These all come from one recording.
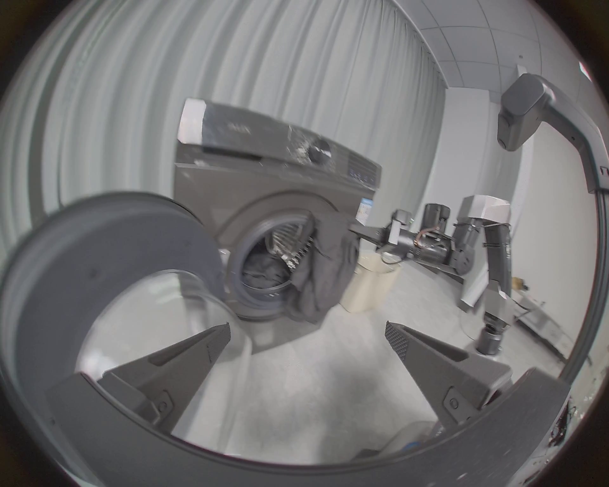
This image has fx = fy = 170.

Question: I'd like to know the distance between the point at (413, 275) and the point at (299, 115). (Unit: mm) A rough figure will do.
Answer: Roughly 2113 mm in a straight line.

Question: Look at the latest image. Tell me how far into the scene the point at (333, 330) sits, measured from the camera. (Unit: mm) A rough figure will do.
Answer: 862 mm, roughly.

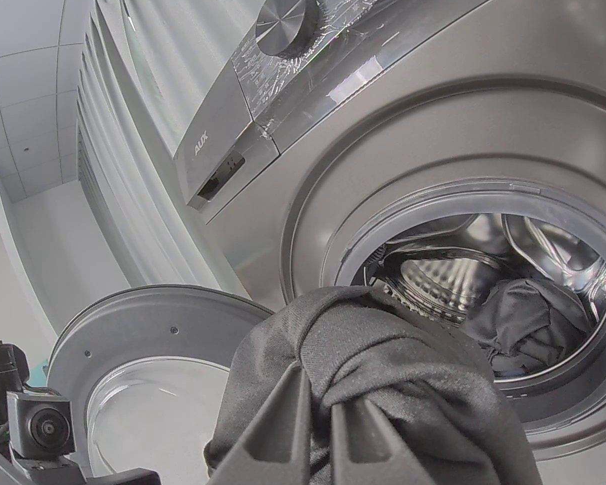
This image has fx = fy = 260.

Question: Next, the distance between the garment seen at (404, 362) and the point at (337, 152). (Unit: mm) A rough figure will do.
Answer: About 179 mm apart.

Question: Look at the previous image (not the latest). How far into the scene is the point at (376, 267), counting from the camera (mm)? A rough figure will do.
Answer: 1226 mm from the camera.

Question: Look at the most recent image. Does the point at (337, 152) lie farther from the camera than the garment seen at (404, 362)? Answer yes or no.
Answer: yes

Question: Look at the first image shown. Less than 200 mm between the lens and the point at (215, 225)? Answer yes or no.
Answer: no

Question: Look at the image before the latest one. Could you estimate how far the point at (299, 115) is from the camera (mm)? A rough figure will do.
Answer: Estimated at 795 mm.

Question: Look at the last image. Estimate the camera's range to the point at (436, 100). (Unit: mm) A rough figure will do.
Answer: The depth is 146 mm.

